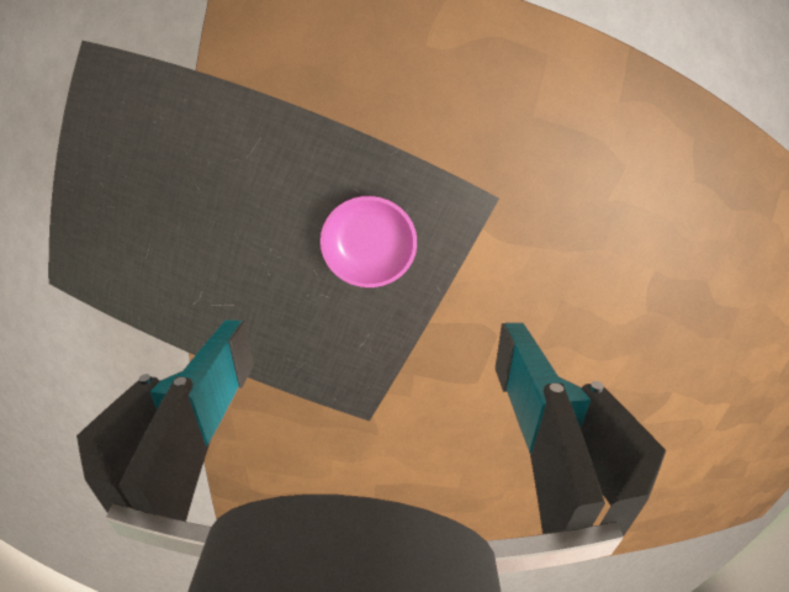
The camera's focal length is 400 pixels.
Right now, the bowl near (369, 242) is 173 millimetres from the gripper tips.
Right now, point (649, 306) is 343 millimetres from the gripper tips.
Right now, point (575, 227) is 247 millimetres from the gripper tips.
